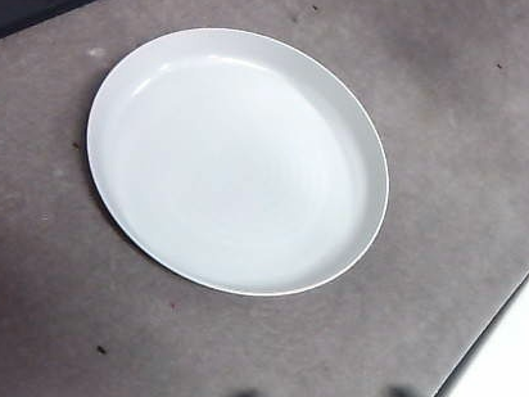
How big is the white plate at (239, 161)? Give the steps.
Physical size ≈ 18.5 cm
Opposite edges: (99, 92), (376, 231)
Size in the image = √((376 - 99)² + (231 - 92)²) = 310 px
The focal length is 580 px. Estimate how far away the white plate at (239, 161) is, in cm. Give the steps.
Distance = focal length · physical size / size in the image = 580 · 18.5 / 310 = 34.6 cm
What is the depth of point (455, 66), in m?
0.48
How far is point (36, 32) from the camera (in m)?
0.36
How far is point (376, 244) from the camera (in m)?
0.39
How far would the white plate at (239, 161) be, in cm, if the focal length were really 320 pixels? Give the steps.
Distance = focal length · physical size / size in the image = 320 · 18.5 / 310 = 19.1 cm
